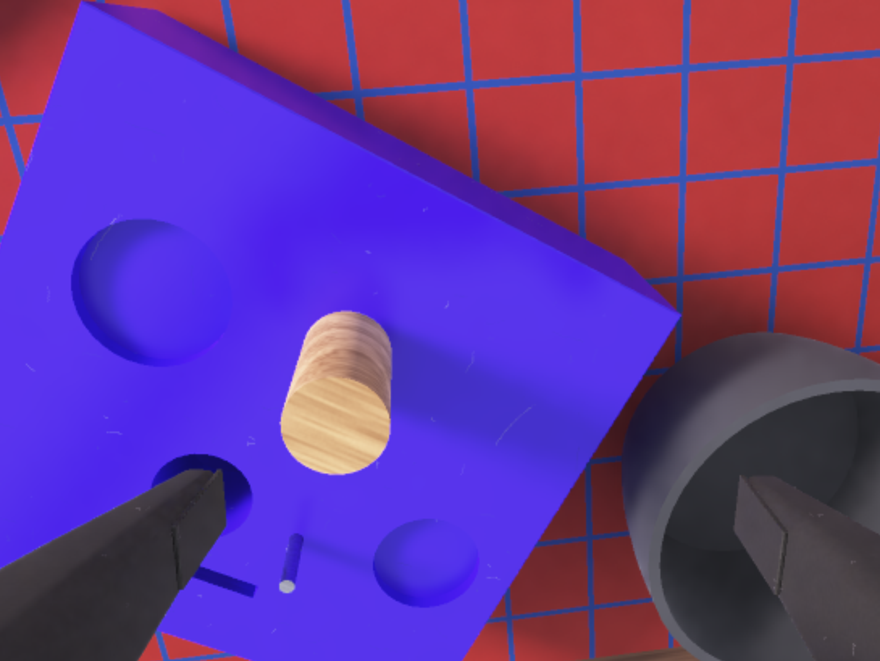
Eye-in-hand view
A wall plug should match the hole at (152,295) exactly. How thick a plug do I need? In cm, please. 4.0
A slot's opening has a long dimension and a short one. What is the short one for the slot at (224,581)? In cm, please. 0.5
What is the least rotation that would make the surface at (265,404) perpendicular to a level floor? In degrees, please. 90
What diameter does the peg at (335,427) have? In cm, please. 2.4
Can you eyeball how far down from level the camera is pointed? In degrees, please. 71
